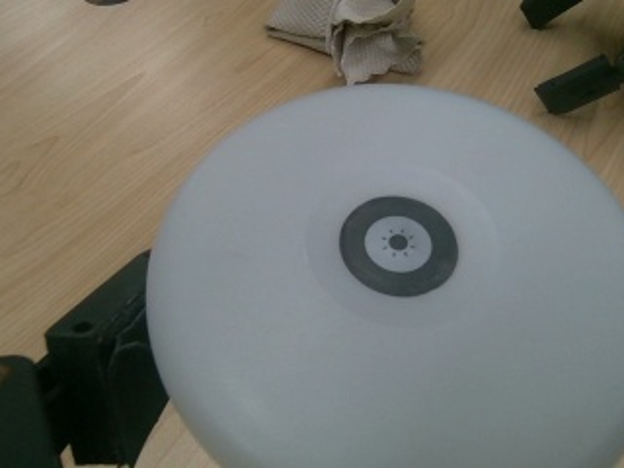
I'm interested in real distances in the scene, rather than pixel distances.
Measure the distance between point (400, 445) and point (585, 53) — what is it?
33.8 cm

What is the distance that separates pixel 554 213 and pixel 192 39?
1.014 feet

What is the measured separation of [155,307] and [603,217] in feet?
0.249

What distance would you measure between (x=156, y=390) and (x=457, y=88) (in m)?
0.263

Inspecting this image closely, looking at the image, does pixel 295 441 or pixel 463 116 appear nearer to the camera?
pixel 295 441

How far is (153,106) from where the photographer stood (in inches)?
10.93

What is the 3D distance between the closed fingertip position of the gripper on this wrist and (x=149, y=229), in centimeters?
15.3

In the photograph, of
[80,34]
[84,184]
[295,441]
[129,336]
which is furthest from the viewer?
[80,34]

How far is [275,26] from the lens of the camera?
0.307m

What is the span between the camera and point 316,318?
0.061m

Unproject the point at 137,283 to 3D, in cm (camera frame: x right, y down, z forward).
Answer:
(-3.1, 0.9, 7.8)

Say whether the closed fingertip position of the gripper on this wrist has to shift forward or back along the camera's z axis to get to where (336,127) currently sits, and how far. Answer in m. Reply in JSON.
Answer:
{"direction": "back", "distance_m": 0.029}

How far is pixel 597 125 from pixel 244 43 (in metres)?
0.244

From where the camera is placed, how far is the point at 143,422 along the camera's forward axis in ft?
0.259

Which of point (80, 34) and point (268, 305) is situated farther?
point (80, 34)

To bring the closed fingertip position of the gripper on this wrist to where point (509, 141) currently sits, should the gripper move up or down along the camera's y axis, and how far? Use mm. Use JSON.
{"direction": "up", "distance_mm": 25}

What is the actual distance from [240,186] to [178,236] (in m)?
0.014

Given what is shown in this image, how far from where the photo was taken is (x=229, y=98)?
0.914 feet

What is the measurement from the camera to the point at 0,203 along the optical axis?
24.1 cm

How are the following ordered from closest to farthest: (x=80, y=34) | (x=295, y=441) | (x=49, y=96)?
(x=295, y=441) < (x=49, y=96) < (x=80, y=34)

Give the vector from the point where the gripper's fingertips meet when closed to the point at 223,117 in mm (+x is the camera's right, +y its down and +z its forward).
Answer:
(-71, -80, 157)

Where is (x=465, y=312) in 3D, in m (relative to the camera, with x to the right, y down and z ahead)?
(0.022, 0.012, 0.061)

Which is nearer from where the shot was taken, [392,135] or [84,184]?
[392,135]

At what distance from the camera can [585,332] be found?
5.9 cm

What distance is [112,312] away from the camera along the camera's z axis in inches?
2.75

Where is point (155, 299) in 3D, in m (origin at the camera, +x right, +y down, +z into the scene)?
(-0.025, 0.010, 0.068)

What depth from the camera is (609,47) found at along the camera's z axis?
0.292m
